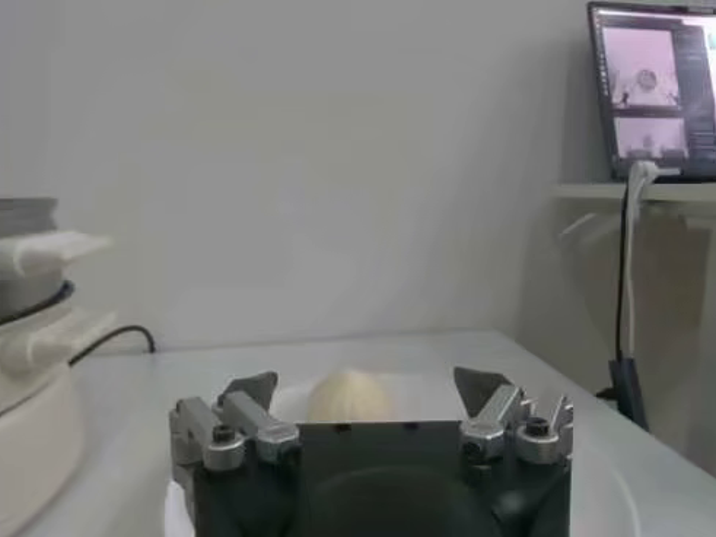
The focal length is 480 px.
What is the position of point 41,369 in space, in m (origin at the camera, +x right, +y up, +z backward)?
(-0.213, -0.068, -0.317)

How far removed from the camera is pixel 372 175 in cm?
67.2

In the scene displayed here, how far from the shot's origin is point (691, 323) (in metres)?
0.738

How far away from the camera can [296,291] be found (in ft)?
2.228

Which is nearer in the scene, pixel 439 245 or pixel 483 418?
pixel 483 418

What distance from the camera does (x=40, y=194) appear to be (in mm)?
606

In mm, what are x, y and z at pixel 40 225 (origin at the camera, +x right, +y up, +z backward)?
(-221, 30, -329)

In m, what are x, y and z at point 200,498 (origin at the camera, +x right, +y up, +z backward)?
(-0.044, -0.065, -0.133)

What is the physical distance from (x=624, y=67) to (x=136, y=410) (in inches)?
28.88

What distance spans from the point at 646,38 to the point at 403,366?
55.0 centimetres

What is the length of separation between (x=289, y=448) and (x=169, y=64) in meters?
0.598

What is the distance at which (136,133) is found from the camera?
612 millimetres

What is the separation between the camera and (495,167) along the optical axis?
0.701 meters

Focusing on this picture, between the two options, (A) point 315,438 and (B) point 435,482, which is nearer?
(B) point 435,482

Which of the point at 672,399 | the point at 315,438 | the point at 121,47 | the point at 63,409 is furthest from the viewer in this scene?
the point at 672,399

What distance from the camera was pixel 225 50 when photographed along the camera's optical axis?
61.4cm

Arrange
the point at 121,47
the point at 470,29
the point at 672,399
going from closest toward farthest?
the point at 121,47, the point at 470,29, the point at 672,399

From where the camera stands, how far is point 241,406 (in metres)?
0.166

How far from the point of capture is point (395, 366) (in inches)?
23.69

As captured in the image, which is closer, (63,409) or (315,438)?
(315,438)

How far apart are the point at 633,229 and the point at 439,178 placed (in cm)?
26.9

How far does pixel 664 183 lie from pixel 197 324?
611 mm

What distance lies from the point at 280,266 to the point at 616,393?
0.440 m
